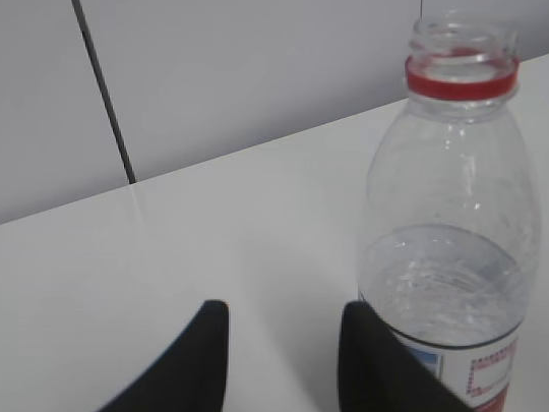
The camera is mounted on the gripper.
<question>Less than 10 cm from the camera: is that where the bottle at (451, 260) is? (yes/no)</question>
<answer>no</answer>
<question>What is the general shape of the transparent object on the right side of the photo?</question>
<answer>Roughly cylindrical, narrowing at the top</answer>
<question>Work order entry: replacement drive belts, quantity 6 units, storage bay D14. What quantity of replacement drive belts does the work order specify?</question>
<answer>6 units</answer>
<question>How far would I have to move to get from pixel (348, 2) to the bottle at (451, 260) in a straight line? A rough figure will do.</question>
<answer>around 46 cm</answer>
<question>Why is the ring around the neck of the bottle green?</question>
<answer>The ring is red, not green.</answer>
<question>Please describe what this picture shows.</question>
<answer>An open, clear plastic bottle containing some liquid stands on a white surface in front of a pale grey background, with two dark gripper fingers visible at the bottom edge.</answer>
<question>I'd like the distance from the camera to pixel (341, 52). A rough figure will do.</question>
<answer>around 57 cm</answer>
